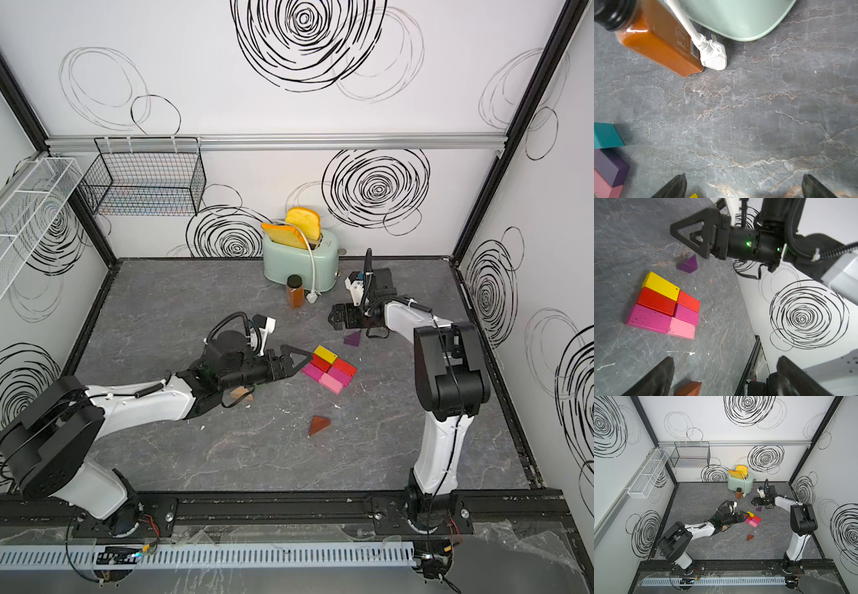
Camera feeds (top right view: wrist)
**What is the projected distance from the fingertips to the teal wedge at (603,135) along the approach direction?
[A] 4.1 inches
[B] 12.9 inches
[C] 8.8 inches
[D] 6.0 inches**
[A] 4.1 inches

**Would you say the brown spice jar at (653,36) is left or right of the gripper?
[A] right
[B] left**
[B] left

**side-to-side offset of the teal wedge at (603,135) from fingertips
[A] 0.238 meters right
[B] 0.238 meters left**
[B] 0.238 meters left

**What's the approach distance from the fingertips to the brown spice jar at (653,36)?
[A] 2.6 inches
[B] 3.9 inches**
[A] 2.6 inches

